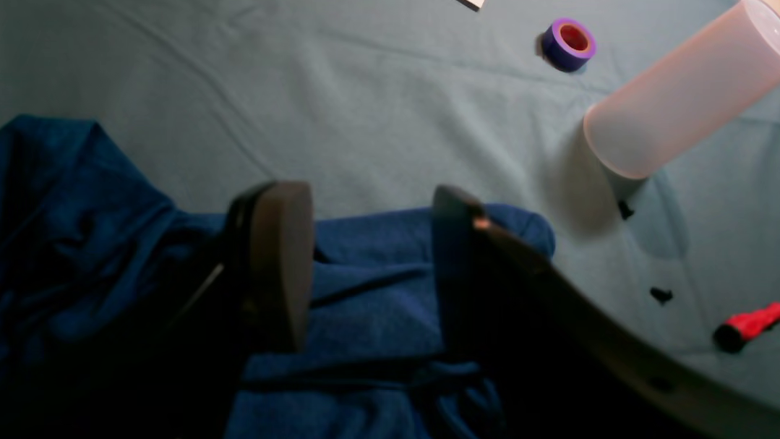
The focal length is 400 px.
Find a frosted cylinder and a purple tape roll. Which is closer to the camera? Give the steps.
Frosted cylinder: pixel (690, 92), depth ≈ 28.8 cm
Purple tape roll: pixel (569, 44), depth ≈ 39.4 cm
Compare the depths: 28.8 < 39.4
Closer to the camera: frosted cylinder
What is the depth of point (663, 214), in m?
0.350
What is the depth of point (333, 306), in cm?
21.6
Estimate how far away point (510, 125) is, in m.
0.337
